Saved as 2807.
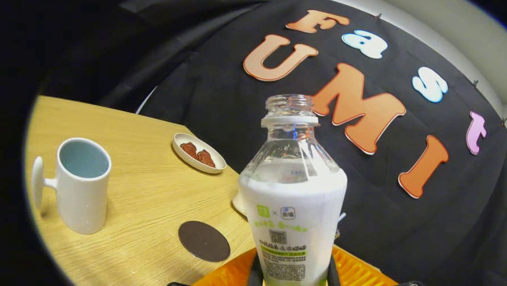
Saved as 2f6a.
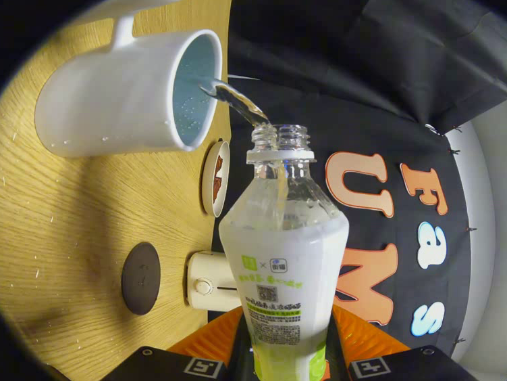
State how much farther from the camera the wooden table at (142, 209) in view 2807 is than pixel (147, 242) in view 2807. Approx. 5.7 cm.
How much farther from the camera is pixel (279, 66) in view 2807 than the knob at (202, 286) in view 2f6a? 42.0 cm.
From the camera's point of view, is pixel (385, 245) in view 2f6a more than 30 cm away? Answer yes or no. Yes.
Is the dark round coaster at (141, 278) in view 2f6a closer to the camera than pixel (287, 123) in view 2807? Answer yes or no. No.
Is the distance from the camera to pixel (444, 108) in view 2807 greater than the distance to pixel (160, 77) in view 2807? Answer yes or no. No.
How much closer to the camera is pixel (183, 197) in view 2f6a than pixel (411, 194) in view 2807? 12.1 cm.
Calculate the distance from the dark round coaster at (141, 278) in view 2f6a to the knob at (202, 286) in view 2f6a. Approx. 15.2 cm.
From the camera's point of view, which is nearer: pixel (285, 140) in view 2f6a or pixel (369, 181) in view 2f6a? Pixel (285, 140) in view 2f6a.
